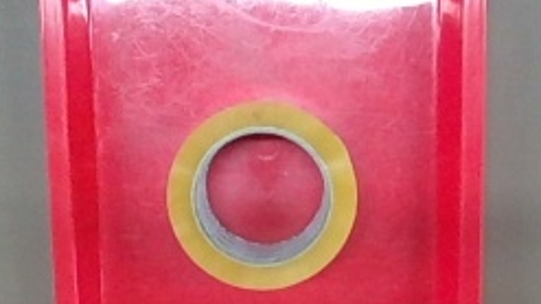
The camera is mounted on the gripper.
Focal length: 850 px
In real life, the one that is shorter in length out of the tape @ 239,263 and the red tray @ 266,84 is the tape.
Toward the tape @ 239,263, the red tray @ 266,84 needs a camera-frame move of 0.014m left, 0.111m down and 0.036m back.
